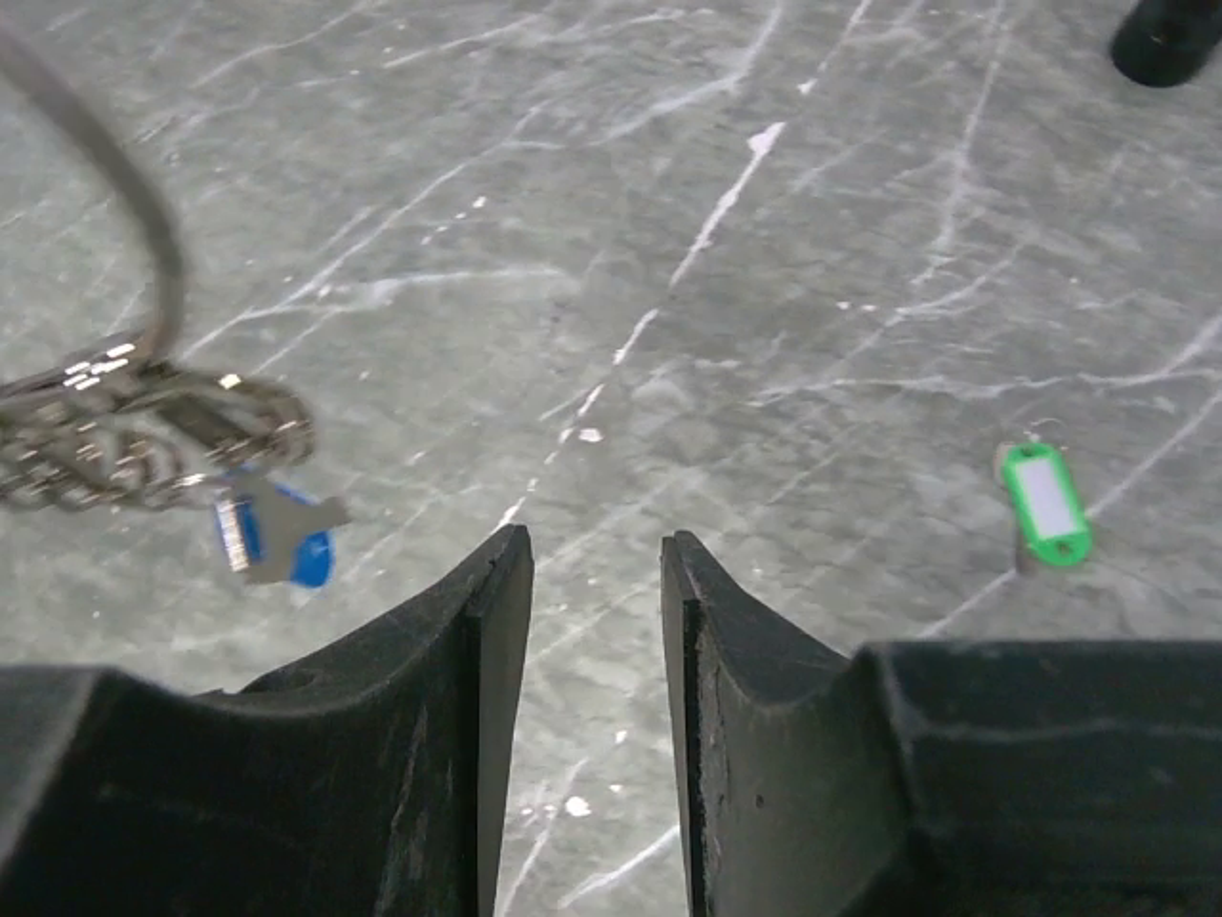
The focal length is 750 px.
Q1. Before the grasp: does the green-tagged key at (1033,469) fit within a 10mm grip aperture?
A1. no

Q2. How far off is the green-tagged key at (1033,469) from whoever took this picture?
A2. 0.289m

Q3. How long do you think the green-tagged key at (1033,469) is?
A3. 0.049m

